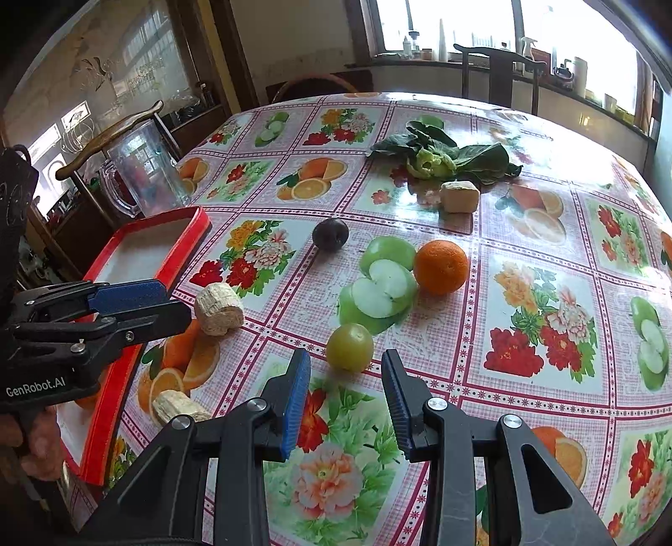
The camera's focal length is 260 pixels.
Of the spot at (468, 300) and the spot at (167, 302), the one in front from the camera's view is the spot at (167, 302).
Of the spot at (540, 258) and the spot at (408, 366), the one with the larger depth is the spot at (540, 258).
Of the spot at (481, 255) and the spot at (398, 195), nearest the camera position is the spot at (481, 255).
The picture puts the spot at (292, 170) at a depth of 30.4 cm.
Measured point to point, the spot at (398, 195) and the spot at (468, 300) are 13.0 cm apart.
